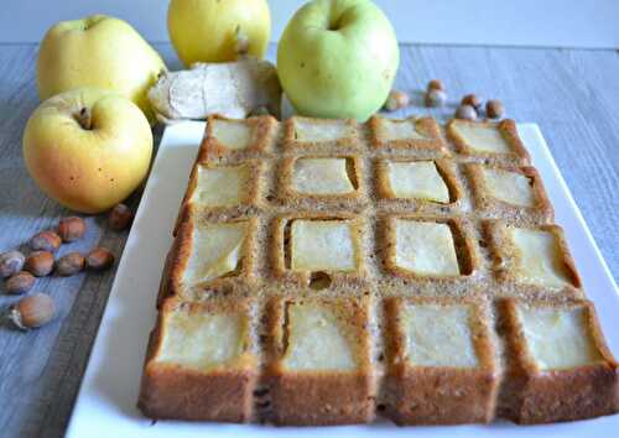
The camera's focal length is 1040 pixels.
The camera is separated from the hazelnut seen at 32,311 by 51.6 cm.
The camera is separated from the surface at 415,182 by 55.6 cm.
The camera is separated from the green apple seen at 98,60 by 62.9 cm.
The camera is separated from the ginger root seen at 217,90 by 65.3 cm.
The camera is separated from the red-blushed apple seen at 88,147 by 55.7 cm.
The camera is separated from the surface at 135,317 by 50.4 cm.
